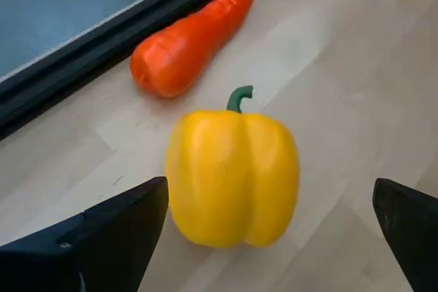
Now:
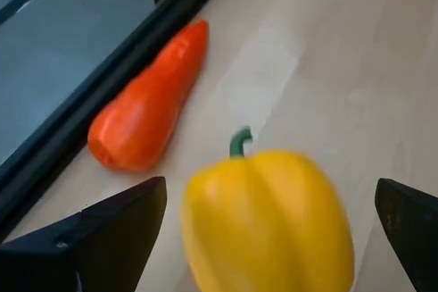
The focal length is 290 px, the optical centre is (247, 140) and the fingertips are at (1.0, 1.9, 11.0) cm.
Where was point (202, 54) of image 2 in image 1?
[244, 16]
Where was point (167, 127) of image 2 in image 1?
[199, 66]
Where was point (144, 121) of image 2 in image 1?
[183, 55]
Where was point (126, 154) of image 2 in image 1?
[161, 78]
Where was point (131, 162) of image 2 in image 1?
[162, 87]
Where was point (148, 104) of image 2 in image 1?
[190, 42]
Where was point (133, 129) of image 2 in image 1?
[173, 59]
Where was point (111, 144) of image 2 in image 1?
[152, 65]
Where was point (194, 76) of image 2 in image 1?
[231, 32]
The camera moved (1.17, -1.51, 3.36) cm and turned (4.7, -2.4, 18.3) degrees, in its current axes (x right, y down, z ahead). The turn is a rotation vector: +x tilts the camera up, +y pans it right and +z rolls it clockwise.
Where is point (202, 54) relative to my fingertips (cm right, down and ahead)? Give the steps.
Match in image 1: (244, 16)
Lens distortion: small
Without the rotation = (244, 16) rotated by (-4.7, 2.4, -18.3) degrees = (222, 48)
Parallax in x = 222 - 202 = 20 px
Pixels from centre = 222 - 247 = -25 px
Depth = (focal length * move right - pixels from centre * move ahead) / parallax = (290 * 1.17 - (-25) * 3.36) / 20 = (339.3 - (-84)) / 20 = 423.3 / 20 = 21.2 cm
Right of the camera = (x - centre x) * depth / focal length = (202 - 247) * 21.2 / 290 = -3.3 cm
Down from the camera = (y - centre y) * depth / focal length = (54 - 140) * 21.2 / 290 = -6.3 cm
From the fingertips = (right, down, depth) - fingertips = (-3.3, -6.3, 21.2) - (1.0, 1.9, 11.0) = (-4.3, -8.2, 10.2) cm
Would closing now pinch that exact spot? no
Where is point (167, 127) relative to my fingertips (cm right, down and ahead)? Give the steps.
Match in image 1: (199, 66)
Lens distortion: small
Without the rotation = (199, 66) rotated by (-4.7, 2.4, -18.3) degrees = (195, 107)
Parallax in x = 195 - 167 = 28 px
Pixels from centre = 195 - 247 = -52 px
Depth = (focal length * move right - pixels from centre * move ahead) / parallax = (290 * 1.17 - (-52) * 3.36) / 28 = (339.3 - (-174.72)) / 28 = 514.02 / 28 = 18.4 cm
Right of the camera = (x - centre x) * depth / focal length = (167 - 247) * 18.4 / 290 = -5.1 cm
Down from the camera = (y - centre y) * depth / focal length = (127 - 140) * 18.4 / 290 = -0.8 cm
From the fingertips = (right, down, depth) - fingertips = (-5.1, -0.8, 18.4) - (1.0, 1.9, 11.0) = (-6.1, -2.7, 7.4) cm
Would closing now pinch that exact spot? no
